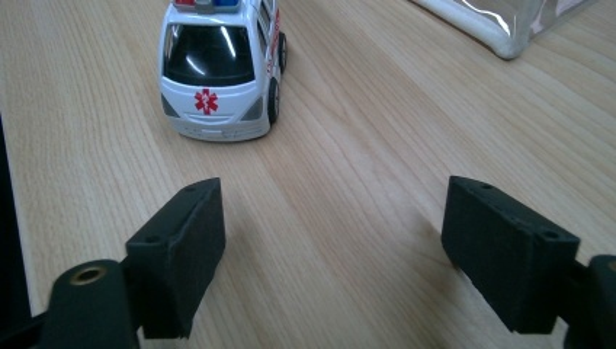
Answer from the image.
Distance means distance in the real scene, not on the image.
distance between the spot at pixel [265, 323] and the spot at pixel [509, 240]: 68 millimeters
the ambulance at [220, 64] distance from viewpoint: 106 millimeters
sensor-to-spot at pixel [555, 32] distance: 158 millimeters
